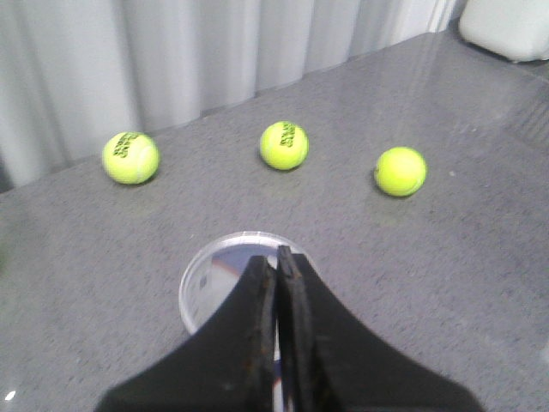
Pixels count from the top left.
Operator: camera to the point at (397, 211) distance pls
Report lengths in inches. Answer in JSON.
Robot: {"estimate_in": 22.0}
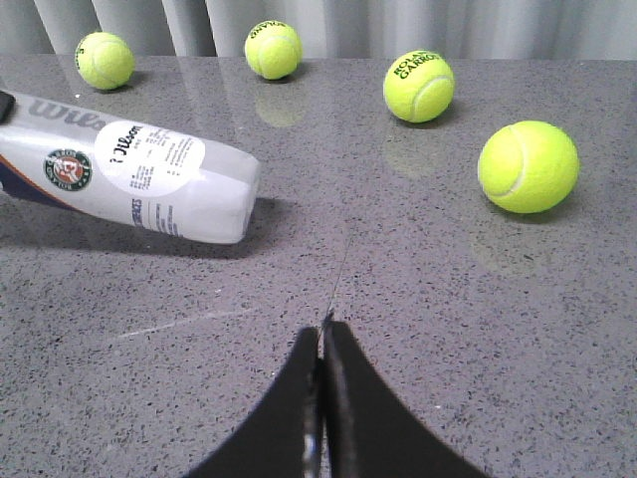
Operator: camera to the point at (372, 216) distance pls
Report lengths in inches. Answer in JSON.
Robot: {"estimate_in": 14.6}
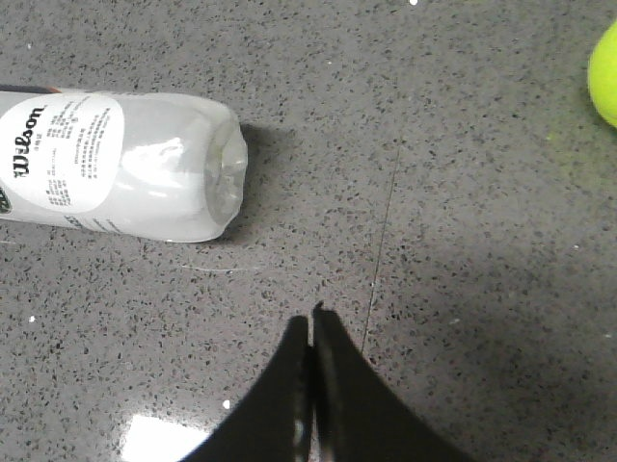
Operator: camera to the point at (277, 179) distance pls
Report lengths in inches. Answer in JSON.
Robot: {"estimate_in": 10.5}
